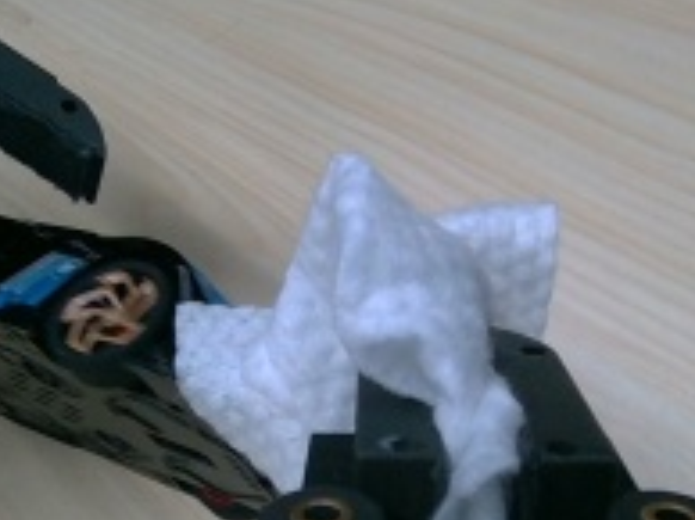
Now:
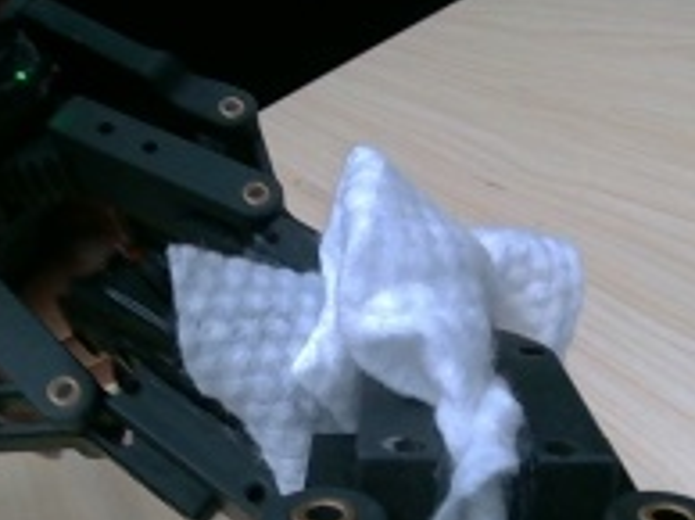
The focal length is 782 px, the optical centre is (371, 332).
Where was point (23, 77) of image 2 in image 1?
out of view
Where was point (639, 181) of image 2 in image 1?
out of view
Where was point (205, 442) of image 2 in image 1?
moved
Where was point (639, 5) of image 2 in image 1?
out of view
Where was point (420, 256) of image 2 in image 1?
moved
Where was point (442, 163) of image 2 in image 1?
out of view
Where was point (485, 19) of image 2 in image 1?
out of view
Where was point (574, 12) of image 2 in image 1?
out of view
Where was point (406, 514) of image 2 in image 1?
on the gripper
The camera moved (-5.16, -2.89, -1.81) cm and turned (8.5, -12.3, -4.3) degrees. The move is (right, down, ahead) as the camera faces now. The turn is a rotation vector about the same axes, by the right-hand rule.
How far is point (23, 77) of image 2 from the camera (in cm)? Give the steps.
Same point in image 1: out of view, so can't triangulate
Depth ~ 14.6 cm
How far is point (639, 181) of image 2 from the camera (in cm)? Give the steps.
Same point in image 1: out of view, so can't triangulate
Depth ~ 34.4 cm
